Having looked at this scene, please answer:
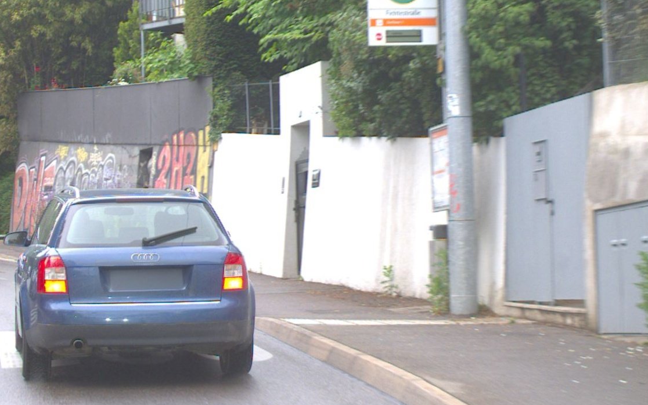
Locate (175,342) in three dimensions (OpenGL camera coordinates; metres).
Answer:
(-1.02, -0.96, -13.63)

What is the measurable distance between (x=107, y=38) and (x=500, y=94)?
3031 cm

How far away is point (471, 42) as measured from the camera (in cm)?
2011

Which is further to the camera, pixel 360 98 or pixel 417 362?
pixel 360 98

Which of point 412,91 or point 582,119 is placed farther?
point 412,91

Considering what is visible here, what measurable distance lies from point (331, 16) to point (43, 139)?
23.4 m

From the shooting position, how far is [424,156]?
23.9 meters

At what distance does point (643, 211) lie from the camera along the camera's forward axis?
16306 millimetres

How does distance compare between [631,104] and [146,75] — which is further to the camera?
[146,75]

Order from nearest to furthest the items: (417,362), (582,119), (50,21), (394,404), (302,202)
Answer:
1. (394,404)
2. (417,362)
3. (582,119)
4. (302,202)
5. (50,21)

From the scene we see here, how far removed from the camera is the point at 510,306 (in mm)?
20128

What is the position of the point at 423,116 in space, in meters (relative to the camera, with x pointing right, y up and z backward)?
(1.17, 1.00, -23.47)

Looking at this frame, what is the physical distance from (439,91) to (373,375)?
30.6ft

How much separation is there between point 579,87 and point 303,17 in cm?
1017

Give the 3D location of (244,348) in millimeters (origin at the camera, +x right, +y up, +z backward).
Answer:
(-553, -1003, -13763)

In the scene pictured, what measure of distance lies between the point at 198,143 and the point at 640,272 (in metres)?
20.7

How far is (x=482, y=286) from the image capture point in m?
20.0

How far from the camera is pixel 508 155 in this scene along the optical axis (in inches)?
813

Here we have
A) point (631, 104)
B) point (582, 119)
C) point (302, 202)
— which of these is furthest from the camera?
point (302, 202)

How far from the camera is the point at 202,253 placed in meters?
13.8

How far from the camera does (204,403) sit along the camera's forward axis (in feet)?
44.0

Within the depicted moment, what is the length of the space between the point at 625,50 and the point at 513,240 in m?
3.41

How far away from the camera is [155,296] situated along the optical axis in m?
13.7
